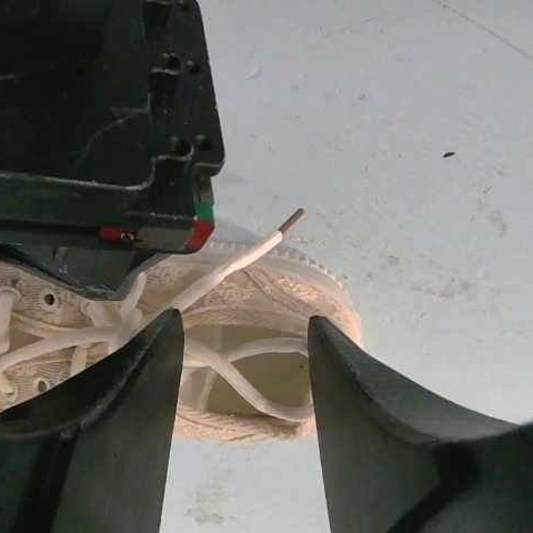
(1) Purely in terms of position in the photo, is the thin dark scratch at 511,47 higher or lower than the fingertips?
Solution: higher
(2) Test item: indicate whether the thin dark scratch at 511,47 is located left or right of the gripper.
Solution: right
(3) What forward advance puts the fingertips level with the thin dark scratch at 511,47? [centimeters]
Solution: 14.5
